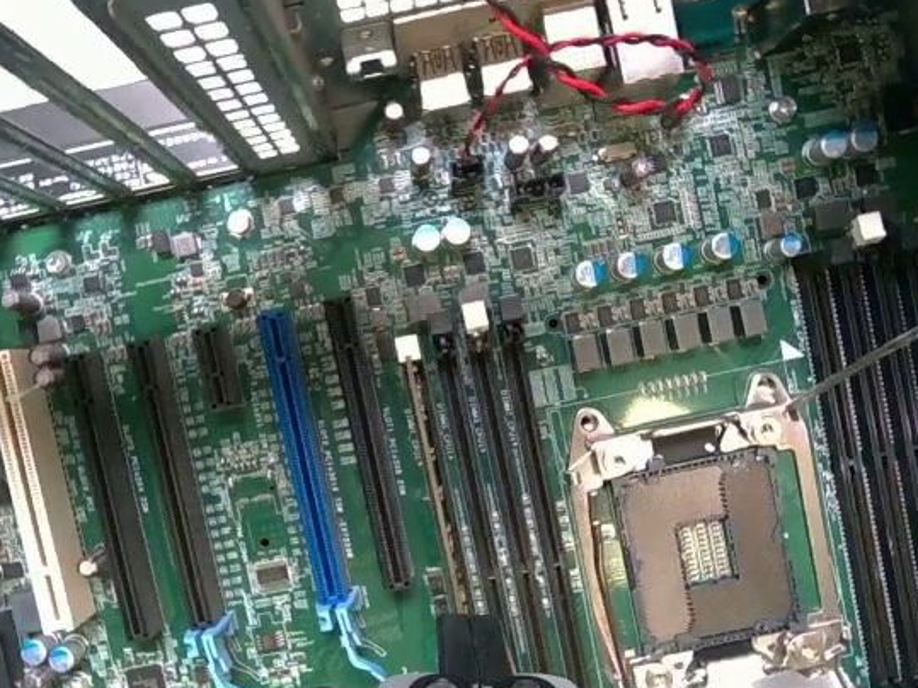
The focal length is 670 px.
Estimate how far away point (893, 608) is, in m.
0.209
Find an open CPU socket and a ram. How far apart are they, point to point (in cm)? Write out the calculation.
Open CPU socket: at (711, 547), depth: about 21.1 cm
Ram: at (436, 479), depth: about 20.9 cm
Difference across the image: about 8.9 cm
Depth difference = 21.1 - 20.9 = 0.2 cm
Distance = sqrt(difference across the image^2 + depth difference^2) = sqrt(8.9^2 + 0.2^2) = 8.9 cm
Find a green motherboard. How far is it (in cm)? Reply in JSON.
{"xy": [184, 273], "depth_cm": 21.0}
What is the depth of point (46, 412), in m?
0.207
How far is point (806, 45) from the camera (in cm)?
20.5
